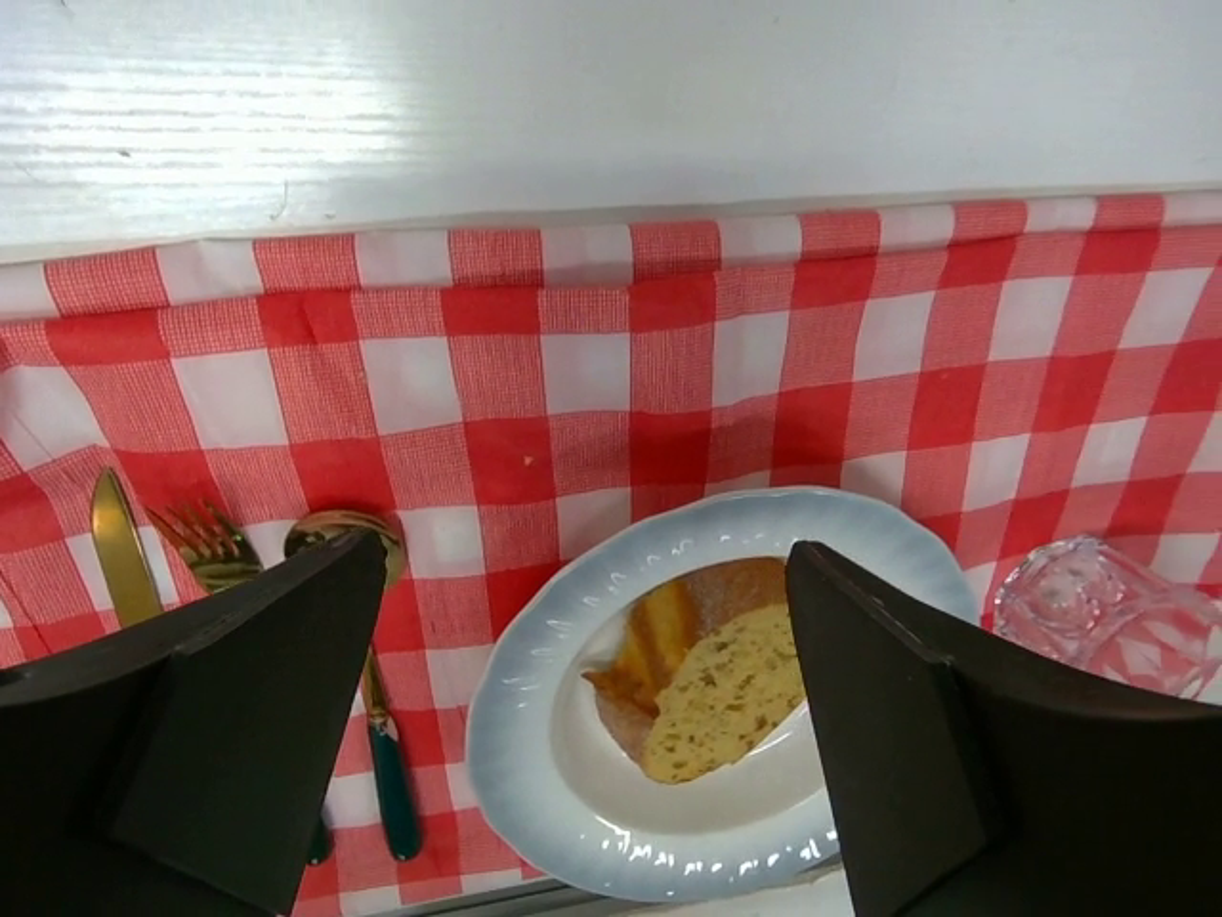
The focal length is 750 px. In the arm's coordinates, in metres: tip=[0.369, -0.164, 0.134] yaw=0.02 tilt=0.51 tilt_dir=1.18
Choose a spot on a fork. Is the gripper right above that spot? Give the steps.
Fork: pixel (214, 549)
Spot straight below the gripper: (523, 384)
Gap right in the picture: about -0.107 m
Gap up in the picture: about -0.054 m
Picture right, in the arm's axes = (cos(yaw), sin(yaw)) = (cos(0.02), sin(0.02)) = (1.000, 0.020)
Picture up, in the arm's axes = (-sin(yaw), cos(yaw)) = (-0.020, 1.000)
Move = gap right * picture right + gap up * picture up = -0.107 * (1.000, 0.020) + (-0.054) * (-0.020, 1.000) = (-0.106, -0.056) m
Goal = tip + move = (0.369, -0.164) + (-0.106, -0.056) = (0.263, -0.220) m
Length of the move = sqrt((-0.106)^2 + (-0.056)^2) = 0.120 m
Lined up (within 0.02 m)? 0.120 >= 0.02, so no
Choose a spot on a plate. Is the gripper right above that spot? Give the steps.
Plate: pixel (558, 788)
Spot straight below the gripper: (523, 384)
Gap right in the picture: about 0.006 m
Gap up in the picture: about -0.165 m
Picture right, in the arm's axes = (cos(yaw), sin(yaw)) = (cos(0.02), sin(0.02)) = (1.000, 0.020)
Picture up, in the arm's axes = (-sin(yaw), cos(yaw)) = (-0.020, 1.000)
Move = gap right * picture right + gap up * picture up = 0.006 * (1.000, 0.020) + (-0.165) * (-0.020, 1.000) = (0.009, -0.165) m
Goal = tip + move = (0.369, -0.164) + (0.009, -0.165) = (0.378, -0.329) m
Length of the move = sqrt(0.009^2 + (-0.165)^2) = 0.165 m
Lined up (within 0.02 m)? 0.165 >= 0.02, so no
